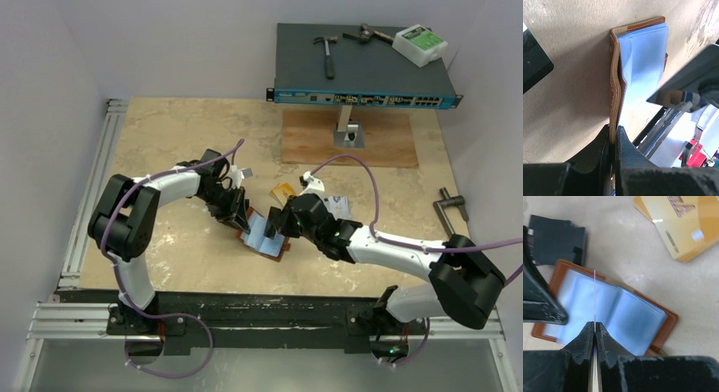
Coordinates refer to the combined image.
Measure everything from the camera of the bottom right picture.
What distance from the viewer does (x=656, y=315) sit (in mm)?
187

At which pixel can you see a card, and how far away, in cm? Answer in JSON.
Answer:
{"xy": [595, 296], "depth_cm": 20.2}

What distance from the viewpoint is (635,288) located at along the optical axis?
21.6 cm

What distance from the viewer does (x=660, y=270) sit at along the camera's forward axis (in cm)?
20.4

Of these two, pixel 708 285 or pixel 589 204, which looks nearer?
pixel 708 285

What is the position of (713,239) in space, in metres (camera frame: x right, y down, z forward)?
(0.082, -0.049, 0.171)

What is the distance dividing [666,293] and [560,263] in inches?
4.76

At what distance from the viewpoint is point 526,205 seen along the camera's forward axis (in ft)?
0.982

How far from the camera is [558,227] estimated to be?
9.85 inches

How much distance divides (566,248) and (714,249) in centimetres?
17.7

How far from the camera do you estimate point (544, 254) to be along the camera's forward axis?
0.863ft

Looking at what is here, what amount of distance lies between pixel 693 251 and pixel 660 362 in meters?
0.166

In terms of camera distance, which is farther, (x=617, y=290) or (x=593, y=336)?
(x=617, y=290)

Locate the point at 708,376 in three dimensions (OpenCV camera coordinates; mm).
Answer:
(15, 14, 33)

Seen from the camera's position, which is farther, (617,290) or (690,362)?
(617,290)

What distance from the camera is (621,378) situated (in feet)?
0.101

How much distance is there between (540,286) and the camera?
17.8 cm

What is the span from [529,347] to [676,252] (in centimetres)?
28.9
